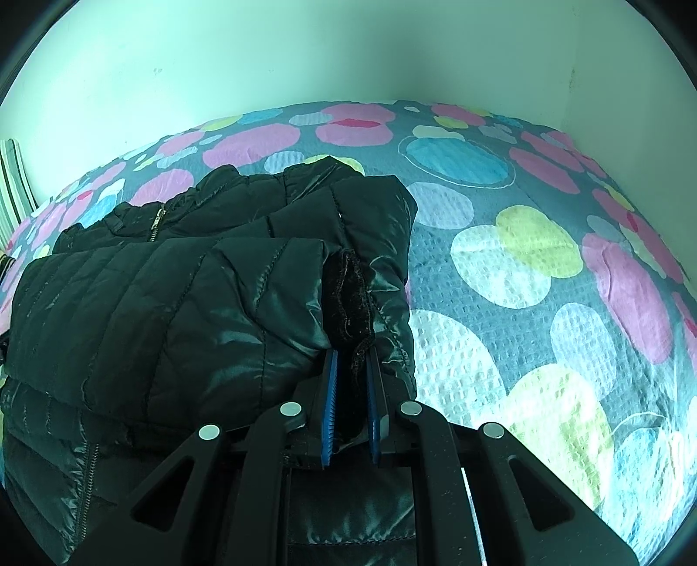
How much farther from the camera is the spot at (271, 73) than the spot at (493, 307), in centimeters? 25.8 cm
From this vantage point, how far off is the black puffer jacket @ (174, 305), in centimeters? 11.1 cm
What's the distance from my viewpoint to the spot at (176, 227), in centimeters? 19.3 cm
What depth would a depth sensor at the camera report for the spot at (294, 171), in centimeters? 21.6 cm
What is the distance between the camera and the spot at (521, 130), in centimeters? 44.5 cm
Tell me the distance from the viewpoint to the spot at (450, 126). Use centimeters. 38.9 cm
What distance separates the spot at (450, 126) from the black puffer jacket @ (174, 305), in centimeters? 48.7 cm
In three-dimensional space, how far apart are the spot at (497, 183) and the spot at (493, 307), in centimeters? 19.1 cm
